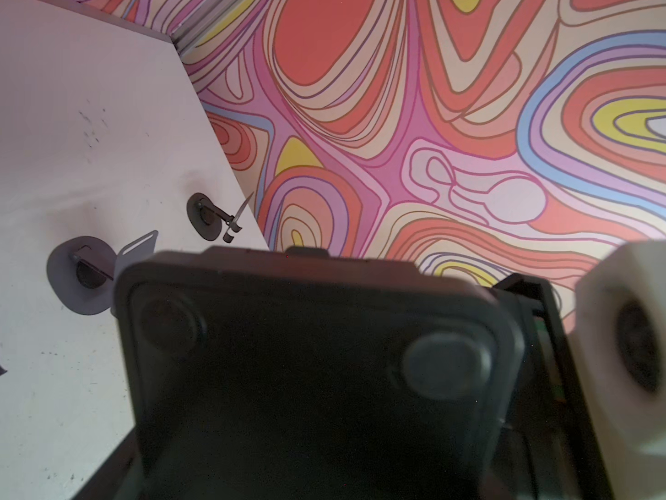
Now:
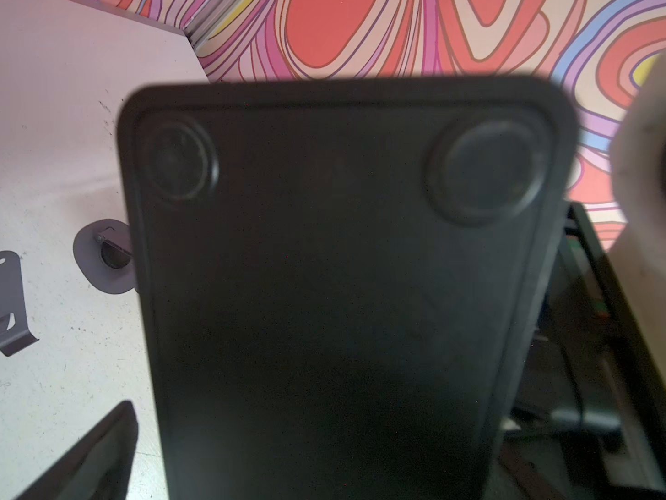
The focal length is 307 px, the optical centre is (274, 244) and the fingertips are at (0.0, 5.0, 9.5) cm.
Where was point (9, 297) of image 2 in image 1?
out of view
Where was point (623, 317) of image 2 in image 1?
[579, 410]
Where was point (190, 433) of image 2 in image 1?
out of view
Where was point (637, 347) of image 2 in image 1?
[589, 440]
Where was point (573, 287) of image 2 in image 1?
[537, 374]
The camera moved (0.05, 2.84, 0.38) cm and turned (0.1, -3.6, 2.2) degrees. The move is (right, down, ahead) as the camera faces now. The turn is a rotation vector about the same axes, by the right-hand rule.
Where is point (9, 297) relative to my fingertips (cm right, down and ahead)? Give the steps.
Match in image 1: out of view, so can't triangulate
Depth ≈ 21.9 cm
Right of the camera ≈ -19.0 cm
Down from the camera ≈ 3.5 cm
From the fingertips = (right, down, depth) − fingertips = (-19.0, 3.5, 21.9) − (0.0, 5.0, 9.5) = (-19.0, -1.5, 12.4) cm
Between the fingers? no
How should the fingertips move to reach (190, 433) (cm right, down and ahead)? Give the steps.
Match in image 1: out of view, so can't triangulate
Depth ≈ 7.0 cm
Right of the camera ≈ -1.9 cm
Down from the camera ≈ 4.1 cm
From the fingertips = (right, down, depth) − fingertips = (-1.9, 4.1, 7.0) − (0.0, 5.0, 9.5) = (-1.9, -0.9, -2.5) cm
Between the fingers? no
